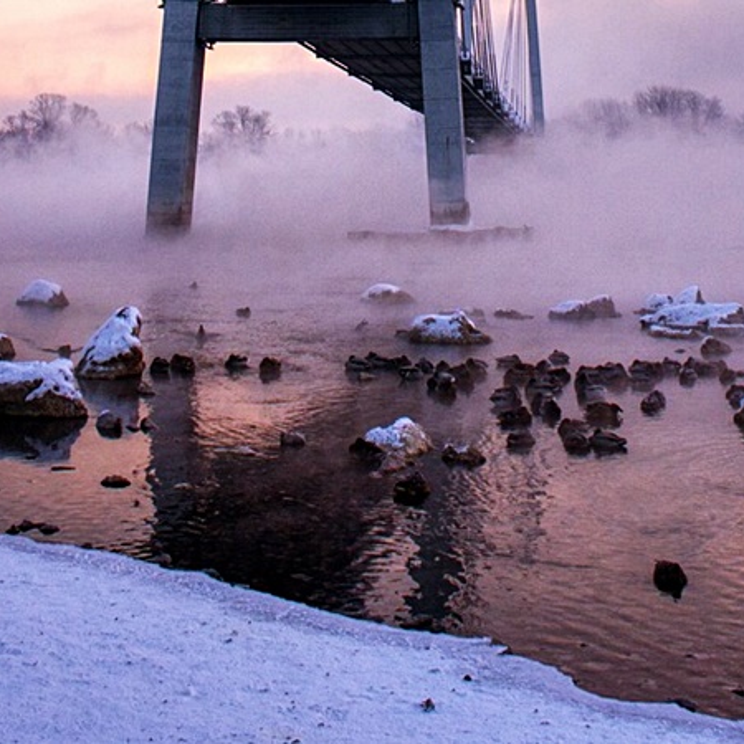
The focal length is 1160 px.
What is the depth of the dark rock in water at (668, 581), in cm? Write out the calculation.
Endpoints: (670, 560), (670, 597)
Real size ≈ 21.5 cm
Size in pixels = 597 − 560 = 37 px
Depth = focal length × real size ÷ size in pixels = 1160 × 21.5 ÷ 37 = 674.1 cm
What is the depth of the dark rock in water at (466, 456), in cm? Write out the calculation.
Endpoints: (440, 455), (486, 457)
Real size ≈ 38.6 cm
Size in pixels = √((486 − 440)² + (457 − 455)²) = 46 px
Depth = focal length × real size ÷ size in pixels = 1160 × 38.6 ÷ 46 = 973.4 cm
